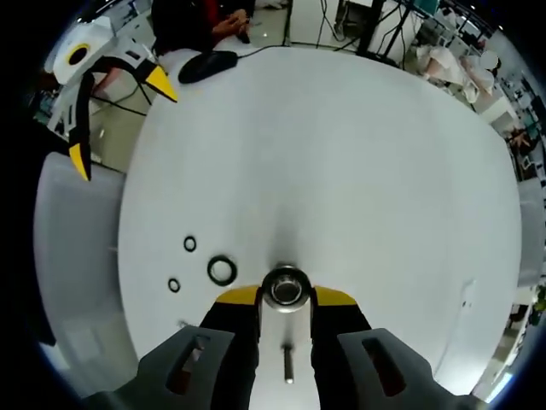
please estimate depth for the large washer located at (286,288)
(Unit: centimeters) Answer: 12.4 cm
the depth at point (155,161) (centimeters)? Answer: 20.6 cm
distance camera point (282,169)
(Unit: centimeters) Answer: 19.8 cm
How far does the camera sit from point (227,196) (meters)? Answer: 0.194 m
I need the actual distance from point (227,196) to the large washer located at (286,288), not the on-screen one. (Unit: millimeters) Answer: 118 mm
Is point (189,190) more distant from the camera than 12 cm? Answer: Yes
